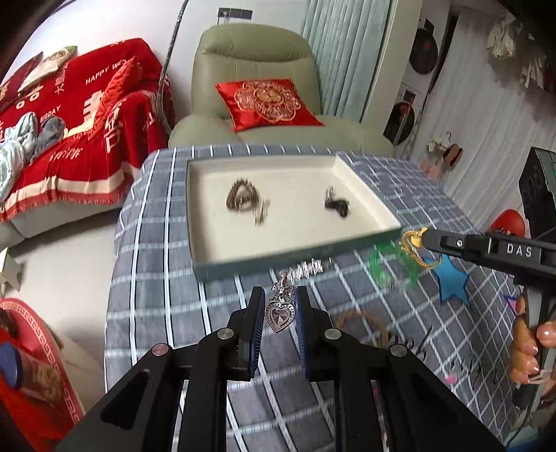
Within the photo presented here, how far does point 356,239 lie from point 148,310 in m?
0.243

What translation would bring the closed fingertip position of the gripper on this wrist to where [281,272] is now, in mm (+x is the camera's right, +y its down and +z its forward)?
(1, 3, 104)

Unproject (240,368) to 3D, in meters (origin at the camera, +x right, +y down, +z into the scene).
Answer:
(-0.014, 0.047, 0.065)

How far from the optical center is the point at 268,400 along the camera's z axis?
0.143 meters

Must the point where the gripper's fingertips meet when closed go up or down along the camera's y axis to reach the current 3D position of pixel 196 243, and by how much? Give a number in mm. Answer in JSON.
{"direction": "up", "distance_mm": 28}

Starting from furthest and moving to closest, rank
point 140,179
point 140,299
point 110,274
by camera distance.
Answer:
point 110,274, point 140,179, point 140,299

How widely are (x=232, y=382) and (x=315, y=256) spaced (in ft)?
0.525

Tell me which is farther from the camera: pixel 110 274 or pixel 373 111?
pixel 373 111

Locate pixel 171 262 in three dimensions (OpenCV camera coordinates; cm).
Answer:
(-12.4, 2.8, 22.1)

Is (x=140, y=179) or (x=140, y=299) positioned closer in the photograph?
(x=140, y=299)

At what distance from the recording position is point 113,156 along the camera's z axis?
21.94 inches

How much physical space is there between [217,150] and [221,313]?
33.9 cm

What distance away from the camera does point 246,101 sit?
0.790 m

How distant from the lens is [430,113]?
1673 millimetres

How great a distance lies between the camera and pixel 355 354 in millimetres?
66

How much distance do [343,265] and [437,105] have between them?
2599 mm

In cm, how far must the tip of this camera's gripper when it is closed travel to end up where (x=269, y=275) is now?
10.0

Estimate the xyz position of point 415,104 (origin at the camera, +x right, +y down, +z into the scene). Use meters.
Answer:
(1.320, -1.309, 1.494)

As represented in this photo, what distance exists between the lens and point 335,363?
0.218 ft

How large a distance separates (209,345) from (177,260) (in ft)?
0.584

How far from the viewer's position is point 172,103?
1.098 meters

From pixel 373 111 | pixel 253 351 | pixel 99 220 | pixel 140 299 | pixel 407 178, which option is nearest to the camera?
pixel 253 351

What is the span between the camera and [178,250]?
23.3 centimetres

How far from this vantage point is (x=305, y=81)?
104.6 cm

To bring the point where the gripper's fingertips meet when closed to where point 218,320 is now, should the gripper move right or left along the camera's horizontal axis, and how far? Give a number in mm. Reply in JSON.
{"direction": "left", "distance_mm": 59}

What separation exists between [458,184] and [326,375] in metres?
2.507

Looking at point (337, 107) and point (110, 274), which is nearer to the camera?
point (110, 274)
